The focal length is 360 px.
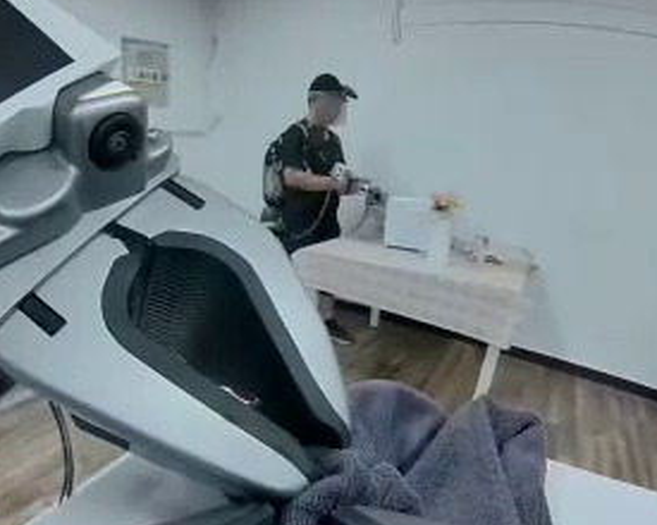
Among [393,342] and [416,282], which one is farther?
[393,342]

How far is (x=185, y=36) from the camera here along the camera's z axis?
113.92 inches

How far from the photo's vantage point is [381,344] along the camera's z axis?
93.32 inches

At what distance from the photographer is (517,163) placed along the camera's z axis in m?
2.128

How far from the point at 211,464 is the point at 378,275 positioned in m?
1.503

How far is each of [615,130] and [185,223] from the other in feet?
8.253

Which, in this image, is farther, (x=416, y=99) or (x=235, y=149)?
(x=235, y=149)

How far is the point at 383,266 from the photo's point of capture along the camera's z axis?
5.058ft

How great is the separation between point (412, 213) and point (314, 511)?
1706 millimetres

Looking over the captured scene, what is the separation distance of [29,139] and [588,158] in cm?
250.2

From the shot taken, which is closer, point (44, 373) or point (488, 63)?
point (44, 373)

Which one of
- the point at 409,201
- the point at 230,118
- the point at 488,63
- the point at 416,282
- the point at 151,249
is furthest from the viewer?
the point at 230,118

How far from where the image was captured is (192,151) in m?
3.194

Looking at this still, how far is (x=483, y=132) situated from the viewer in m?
2.193

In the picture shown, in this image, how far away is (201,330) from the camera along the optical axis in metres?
0.140

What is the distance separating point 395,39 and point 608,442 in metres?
2.736

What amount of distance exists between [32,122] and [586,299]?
258.0 centimetres

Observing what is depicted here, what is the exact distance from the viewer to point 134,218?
110 mm

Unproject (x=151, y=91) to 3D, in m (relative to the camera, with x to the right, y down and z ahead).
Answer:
(-1.421, -1.460, 2.746)

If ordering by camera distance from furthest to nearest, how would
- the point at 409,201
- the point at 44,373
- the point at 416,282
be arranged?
the point at 409,201
the point at 416,282
the point at 44,373

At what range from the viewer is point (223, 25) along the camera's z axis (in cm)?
299.5

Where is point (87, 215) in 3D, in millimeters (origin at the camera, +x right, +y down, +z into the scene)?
(-72, -16, 97)

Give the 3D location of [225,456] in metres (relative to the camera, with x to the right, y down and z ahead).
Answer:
(-0.027, 0.051, 0.084)
